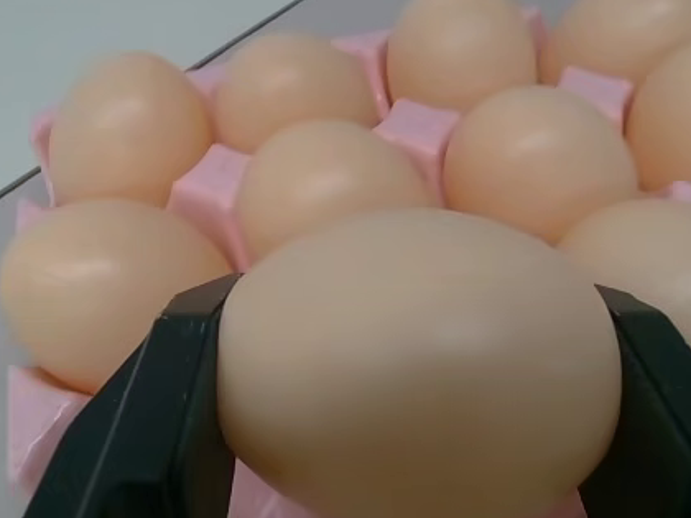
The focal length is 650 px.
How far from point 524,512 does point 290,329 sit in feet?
0.11

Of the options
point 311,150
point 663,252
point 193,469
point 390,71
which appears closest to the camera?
point 193,469

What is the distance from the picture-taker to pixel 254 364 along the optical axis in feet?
0.23

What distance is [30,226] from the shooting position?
112 millimetres

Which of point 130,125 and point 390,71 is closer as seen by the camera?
point 130,125

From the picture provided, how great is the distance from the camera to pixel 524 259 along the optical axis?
0.244 ft

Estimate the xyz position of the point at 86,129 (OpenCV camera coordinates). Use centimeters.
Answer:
(-5.5, -2.8, 13.5)

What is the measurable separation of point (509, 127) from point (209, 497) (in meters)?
0.09

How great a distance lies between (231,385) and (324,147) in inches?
2.28

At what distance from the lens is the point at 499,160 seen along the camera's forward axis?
4.78 inches

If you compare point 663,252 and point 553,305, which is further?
point 663,252

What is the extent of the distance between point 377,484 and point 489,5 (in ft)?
0.42

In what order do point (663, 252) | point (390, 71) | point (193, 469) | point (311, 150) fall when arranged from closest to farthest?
point (193, 469) < point (663, 252) < point (311, 150) < point (390, 71)

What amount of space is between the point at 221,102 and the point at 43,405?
0.07m

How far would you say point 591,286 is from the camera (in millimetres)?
78

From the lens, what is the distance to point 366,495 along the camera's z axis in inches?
2.73

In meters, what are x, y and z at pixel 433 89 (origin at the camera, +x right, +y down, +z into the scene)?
(0.021, -0.040, 0.155)

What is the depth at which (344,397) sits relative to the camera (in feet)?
0.22

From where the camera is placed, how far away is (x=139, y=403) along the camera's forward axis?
2.58 inches

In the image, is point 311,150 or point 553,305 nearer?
point 553,305

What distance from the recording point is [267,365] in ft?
0.23

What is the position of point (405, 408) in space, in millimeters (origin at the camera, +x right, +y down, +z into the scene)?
(6, 15, 66)

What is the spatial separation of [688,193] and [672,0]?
0.06m
